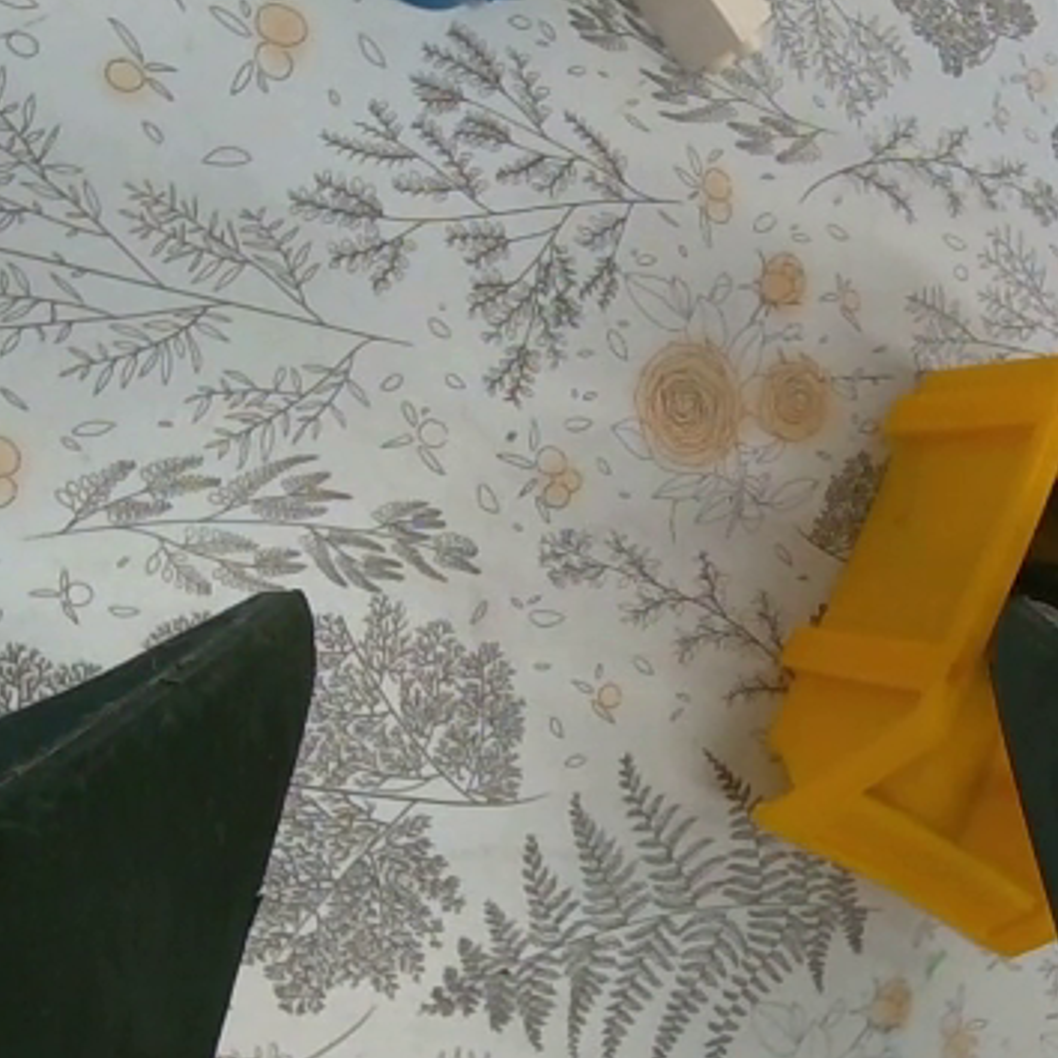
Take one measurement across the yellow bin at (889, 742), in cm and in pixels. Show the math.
Real size ≈ 17.1 cm
Edge pixels: (892, 888), (1041, 359)
Apparent size = √((1041 - 892)² + (888 - 359)²) = 550 px
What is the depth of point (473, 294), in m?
0.331
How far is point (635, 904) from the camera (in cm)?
35.4
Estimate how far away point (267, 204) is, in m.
0.302
